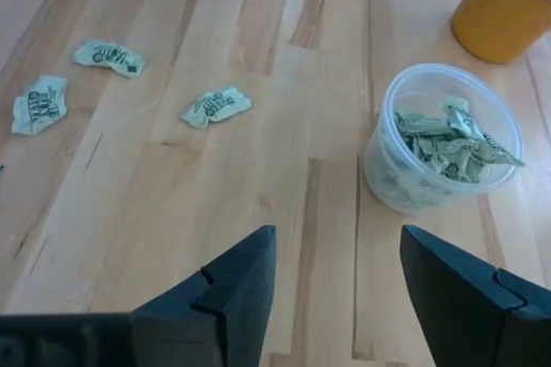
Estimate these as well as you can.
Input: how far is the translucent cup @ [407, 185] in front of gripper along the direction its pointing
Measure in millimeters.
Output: around 137 millimeters
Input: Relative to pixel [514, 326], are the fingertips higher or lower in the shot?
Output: higher
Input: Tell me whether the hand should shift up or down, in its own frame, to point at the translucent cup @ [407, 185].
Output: down
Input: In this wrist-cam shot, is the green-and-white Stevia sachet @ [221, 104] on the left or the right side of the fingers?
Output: left
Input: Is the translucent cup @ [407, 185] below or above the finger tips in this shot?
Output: above
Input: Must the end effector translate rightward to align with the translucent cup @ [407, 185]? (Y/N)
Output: Y
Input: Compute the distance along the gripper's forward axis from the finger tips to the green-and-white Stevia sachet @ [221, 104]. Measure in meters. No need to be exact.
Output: around 0.21 meters
